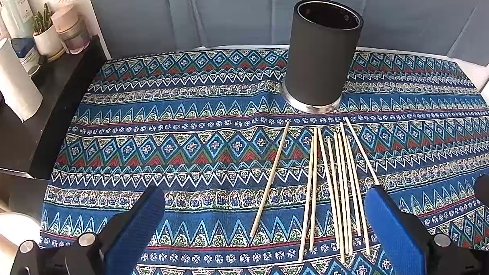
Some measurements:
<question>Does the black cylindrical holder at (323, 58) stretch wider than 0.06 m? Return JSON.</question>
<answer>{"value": true}</answer>
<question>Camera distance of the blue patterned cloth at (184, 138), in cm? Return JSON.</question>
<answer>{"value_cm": 38.2}</answer>
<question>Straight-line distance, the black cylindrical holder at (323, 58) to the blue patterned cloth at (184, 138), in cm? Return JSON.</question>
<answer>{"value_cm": 24.7}</answer>
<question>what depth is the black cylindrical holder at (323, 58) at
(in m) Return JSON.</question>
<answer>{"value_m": 0.348}</answer>
